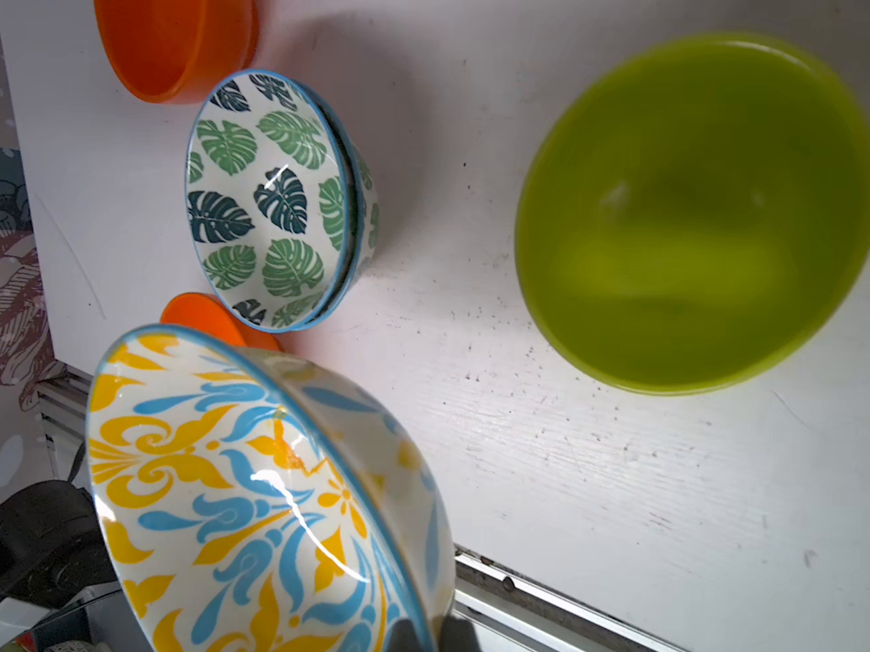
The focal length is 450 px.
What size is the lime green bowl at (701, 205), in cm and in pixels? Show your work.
Actual span ≈ 10.7 cm
Edges: (604, 78), (791, 351)
Apparent span = √((791 - 604)² + (351 - 78)²) = 331 px
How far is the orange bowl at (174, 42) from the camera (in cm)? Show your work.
Actual span ≈ 9.2 cm
Edges: (105, 50), (254, 50)
Apparent span = 254 - 105 = 149 px
Distance = focal length × actual span / apparent span = 450 × 9.2 / 149 = 27.8 cm
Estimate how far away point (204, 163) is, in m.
0.254
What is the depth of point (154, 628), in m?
0.139
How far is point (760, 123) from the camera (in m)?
0.157
